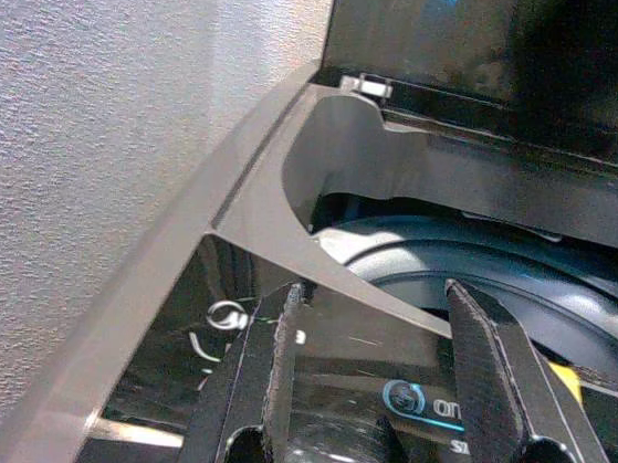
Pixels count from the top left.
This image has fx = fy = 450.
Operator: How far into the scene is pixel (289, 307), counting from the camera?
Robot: 9.4 cm.
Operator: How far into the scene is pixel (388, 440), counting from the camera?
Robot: 11.8 cm.
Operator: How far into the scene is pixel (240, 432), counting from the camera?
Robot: 6.5 cm.
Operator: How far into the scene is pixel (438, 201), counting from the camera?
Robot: 42.6 cm.
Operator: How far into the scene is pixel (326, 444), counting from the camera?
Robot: 11.5 cm.
